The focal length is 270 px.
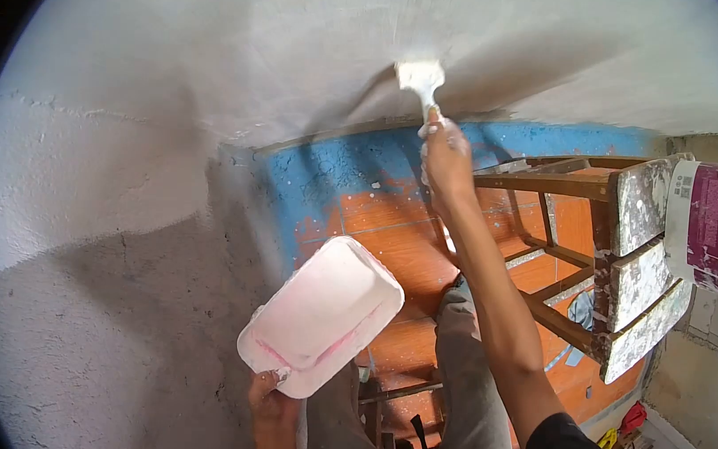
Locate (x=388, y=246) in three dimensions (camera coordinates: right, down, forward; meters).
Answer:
(0.098, 0.073, 0.908)

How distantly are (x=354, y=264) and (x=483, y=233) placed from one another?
0.523ft

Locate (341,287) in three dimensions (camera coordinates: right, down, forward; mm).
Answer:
(-23, 79, 339)

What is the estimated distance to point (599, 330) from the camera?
0.247m

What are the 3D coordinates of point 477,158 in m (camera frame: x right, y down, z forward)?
(0.413, -0.242, 0.881)

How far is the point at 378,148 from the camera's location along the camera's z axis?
2.837 ft

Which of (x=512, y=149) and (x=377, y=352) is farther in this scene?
(x=377, y=352)

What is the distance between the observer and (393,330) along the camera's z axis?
94.9cm

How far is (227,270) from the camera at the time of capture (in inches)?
20.96

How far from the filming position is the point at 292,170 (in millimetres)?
880

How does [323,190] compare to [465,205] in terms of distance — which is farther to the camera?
[323,190]

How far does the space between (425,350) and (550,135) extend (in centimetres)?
100.1

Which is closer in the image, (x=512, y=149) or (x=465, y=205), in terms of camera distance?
(x=465, y=205)

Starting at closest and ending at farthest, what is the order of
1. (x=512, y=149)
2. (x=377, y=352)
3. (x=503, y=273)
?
(x=503, y=273) < (x=512, y=149) < (x=377, y=352)

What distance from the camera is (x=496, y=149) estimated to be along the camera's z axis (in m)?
0.867

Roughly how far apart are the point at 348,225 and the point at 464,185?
2.066 feet

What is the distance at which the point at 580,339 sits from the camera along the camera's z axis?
296 mm

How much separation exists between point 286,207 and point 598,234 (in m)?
0.839

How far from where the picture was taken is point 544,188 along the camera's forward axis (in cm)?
34.7

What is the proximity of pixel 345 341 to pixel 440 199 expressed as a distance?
0.685ft

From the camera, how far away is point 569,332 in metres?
0.331

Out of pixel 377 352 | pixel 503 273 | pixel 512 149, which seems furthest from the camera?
pixel 377 352

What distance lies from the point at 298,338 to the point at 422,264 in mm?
645
